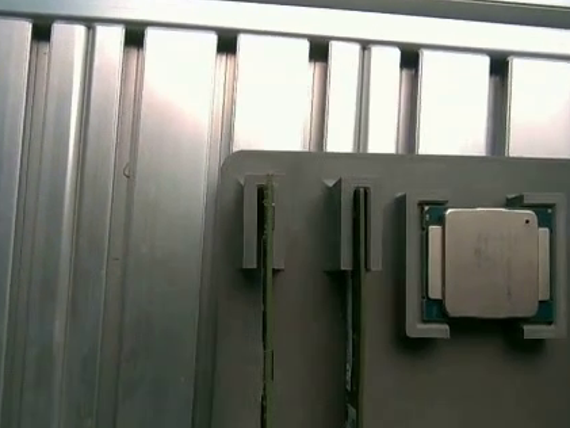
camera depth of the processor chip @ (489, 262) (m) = 0.21
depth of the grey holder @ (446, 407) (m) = 0.21
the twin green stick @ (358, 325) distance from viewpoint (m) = 0.19
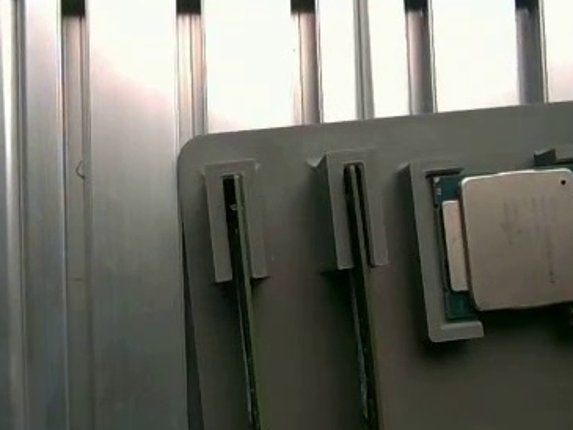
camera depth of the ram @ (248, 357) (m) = 0.19
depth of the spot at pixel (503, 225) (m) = 0.20
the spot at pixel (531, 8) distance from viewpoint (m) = 0.24
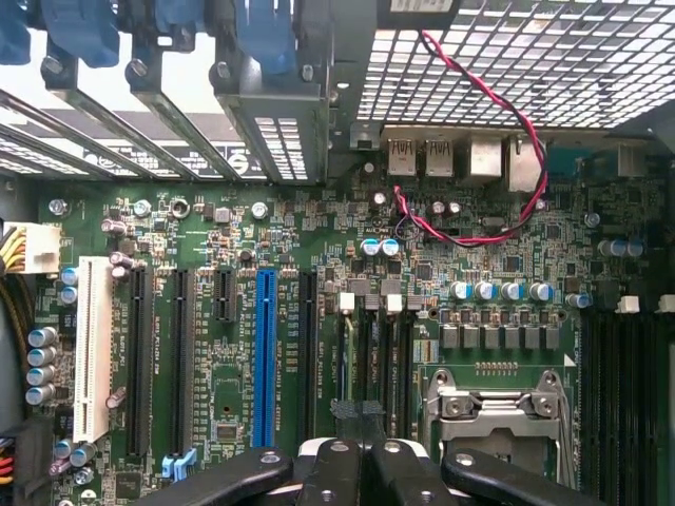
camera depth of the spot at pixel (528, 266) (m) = 0.21
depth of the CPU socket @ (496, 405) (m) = 0.21
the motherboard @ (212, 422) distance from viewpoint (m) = 0.21
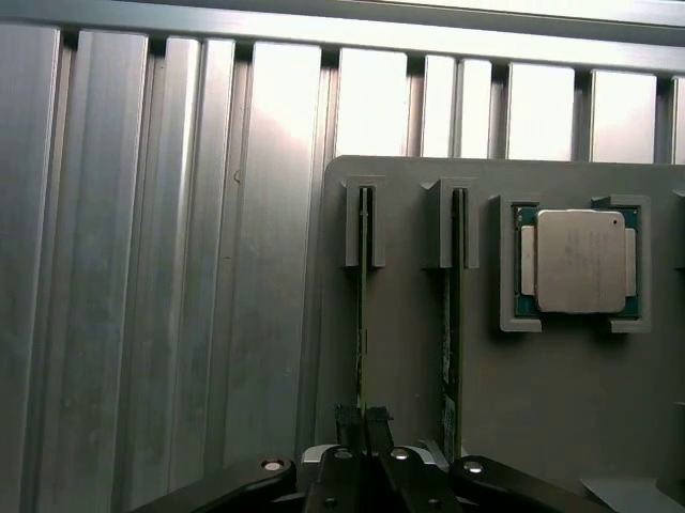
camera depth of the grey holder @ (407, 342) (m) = 0.18
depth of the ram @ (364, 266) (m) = 0.16
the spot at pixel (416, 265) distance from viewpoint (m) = 0.18
